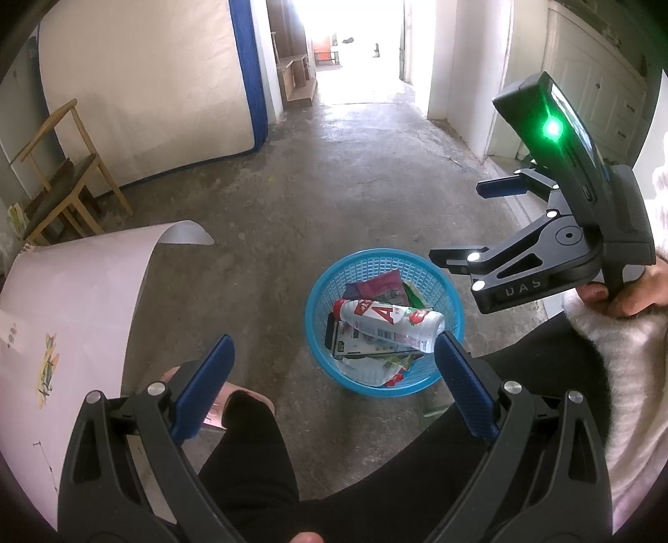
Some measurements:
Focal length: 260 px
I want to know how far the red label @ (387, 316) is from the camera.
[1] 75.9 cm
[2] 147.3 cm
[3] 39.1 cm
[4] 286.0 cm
3
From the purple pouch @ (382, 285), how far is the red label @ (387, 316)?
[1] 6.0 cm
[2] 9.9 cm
2
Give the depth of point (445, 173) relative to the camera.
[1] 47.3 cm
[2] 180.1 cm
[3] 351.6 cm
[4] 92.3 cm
4
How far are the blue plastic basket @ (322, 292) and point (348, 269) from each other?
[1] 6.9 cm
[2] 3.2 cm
1
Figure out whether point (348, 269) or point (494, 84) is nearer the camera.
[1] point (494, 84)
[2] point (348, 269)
2
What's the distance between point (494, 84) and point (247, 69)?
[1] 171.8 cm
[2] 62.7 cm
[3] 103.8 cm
3
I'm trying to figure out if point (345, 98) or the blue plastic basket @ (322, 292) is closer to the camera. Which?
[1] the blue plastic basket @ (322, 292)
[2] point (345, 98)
1
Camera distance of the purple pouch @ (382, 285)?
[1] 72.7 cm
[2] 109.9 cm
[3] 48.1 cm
3
